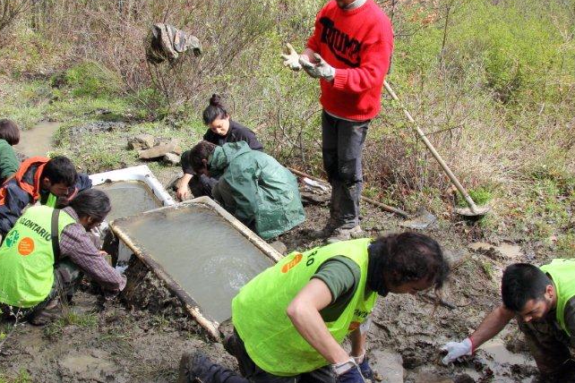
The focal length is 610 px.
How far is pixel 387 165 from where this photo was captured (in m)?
6.13

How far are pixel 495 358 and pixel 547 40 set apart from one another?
6.74 meters

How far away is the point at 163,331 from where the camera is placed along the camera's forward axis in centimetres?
388

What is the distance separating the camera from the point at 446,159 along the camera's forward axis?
6151 millimetres

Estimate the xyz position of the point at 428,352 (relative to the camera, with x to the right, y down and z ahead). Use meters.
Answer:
(0.91, 1.05, 3.95)

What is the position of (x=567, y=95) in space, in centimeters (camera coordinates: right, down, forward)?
(355, -121, 796)

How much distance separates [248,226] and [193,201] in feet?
1.67

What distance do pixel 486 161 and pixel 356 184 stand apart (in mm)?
1813

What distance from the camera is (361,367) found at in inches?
124

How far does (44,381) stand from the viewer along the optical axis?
3362mm

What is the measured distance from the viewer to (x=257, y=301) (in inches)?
112

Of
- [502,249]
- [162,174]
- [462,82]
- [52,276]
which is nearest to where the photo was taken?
[52,276]

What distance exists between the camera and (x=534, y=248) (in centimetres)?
532

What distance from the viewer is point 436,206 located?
5.76 m

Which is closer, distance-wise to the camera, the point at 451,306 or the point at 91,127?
the point at 451,306

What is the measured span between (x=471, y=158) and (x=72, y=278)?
13.0ft

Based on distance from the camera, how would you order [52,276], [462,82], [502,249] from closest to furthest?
[52,276] < [502,249] < [462,82]

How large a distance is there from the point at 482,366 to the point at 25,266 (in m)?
2.91

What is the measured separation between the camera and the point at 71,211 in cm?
386

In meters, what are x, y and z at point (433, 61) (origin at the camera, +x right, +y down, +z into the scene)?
(2.18, -1.94, 9.30)

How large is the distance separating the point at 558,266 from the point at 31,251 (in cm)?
302

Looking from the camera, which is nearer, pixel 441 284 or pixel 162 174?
pixel 441 284

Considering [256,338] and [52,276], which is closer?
[256,338]
